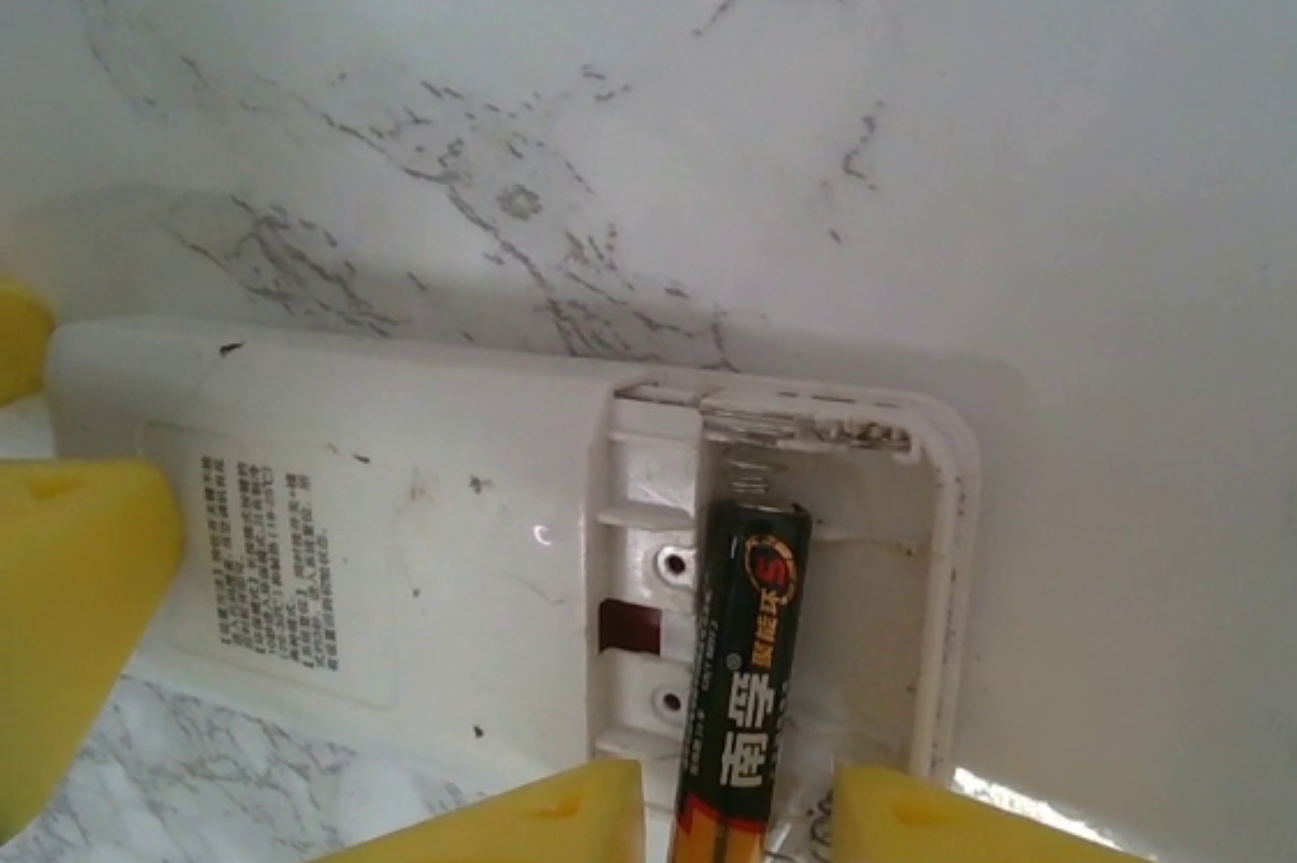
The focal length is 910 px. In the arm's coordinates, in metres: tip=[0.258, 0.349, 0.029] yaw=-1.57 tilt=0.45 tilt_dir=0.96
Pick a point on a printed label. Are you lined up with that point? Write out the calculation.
Printed label: at (275, 554)
Spot straight below the gripper: (739, 808)
Gap right in the picture ≈ -0.061 m
Gap up in the picture ≈ 0.021 m
Picture right, in the arm's axes = (cos(yaw), sin(yaw)) = (cos(-1.57), sin(-1.57)) = (0.001, -1.000)
Picture up, in the arm's axes = (-sin(yaw), cos(yaw)) = (1.000, 0.001)
Move = gap right × picture right + gap up × picture up = -0.061 × (0.001, -1.000) + 0.021 × (1.000, 0.001) = (0.021, 0.061) m
Goal = tip + move = (0.258, 0.349) + (0.021, 0.061) = (0.279, 0.410) m
Distance to move = √(0.021² + 0.061²) = 0.065 m
Lined up (within 0.02 m)? 0.065 ≥ 0.02, so no
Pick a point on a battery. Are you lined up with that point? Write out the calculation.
Battery: at (739, 704)
Spot straight below the gripper: (739, 808)
Gap right in the picture ≈ 0.000 m
Gap up in the picture ≈ 0.012 m
Picture right, in the arm's axes = (cos(yaw), sin(yaw)) = (cos(-1.57), sin(-1.57)) = (0.001, -1.000)
Picture up, in the arm's axes = (-sin(yaw), cos(yaw)) = (1.000, 0.001)
Move = gap right × picture right + gap up × picture up = 0.000 × (0.001, -1.000) + 0.012 × (1.000, 0.001) = (0.012, 0.000) m
Goal = tip + move = (0.258, 0.349) + (0.012, 0.000) = (0.270, 0.349) m
Distance to move = √(0.012² + 0.000²) = 0.012 m
Lined up (within 0.02 m)? 0.012 < 0.02, so yes
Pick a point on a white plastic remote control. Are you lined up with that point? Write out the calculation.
White plastic remote control: at (414, 566)
Spot straight below the gripper: (739, 808)
Gap right in the picture ≈ -0.039 m
Gap up in the picture ≈ 0.022 m
Picture right, in the arm's axes = (cos(yaw), sin(yaw)) = (cos(-1.57), sin(-1.57)) = (0.001, -1.000)
Picture up, in the arm's axes = (-sin(yaw), cos(yaw)) = (1.000, 0.001)
Move = gap right × picture right + gap up × picture up = -0.039 × (0.001, -1.000) + 0.022 × (1.000, 0.001) = (0.022, 0.039) m
Goal = tip + move = (0.258, 0.349) + (0.022, 0.039) = (0.280, 0.388) m
Distance to move = √(0.022² + 0.039²) = 0.045 m
Lined up (within 0.02 m)? 0.045 ≥ 0.02, so no
